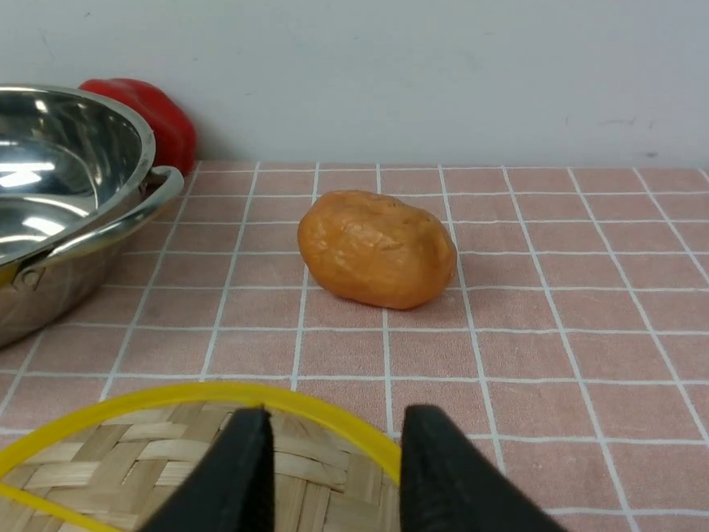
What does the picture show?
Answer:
A gripper is over a yellow-rimmed woven item on a tiled surface, with a brown potato-like object, a shiny metal bowl and something red nearby.
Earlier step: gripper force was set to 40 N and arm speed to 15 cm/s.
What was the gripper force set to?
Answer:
The gripper force was set to 40 N.
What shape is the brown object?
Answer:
A lumpy, rounded oval
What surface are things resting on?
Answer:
They are on a pinkish-brown surface with a white grid pattern.
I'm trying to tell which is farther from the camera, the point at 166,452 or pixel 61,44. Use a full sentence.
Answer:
Seen from the camera, of the point at 166,452 and pixel 61,44 the further one is pixel 61,44.
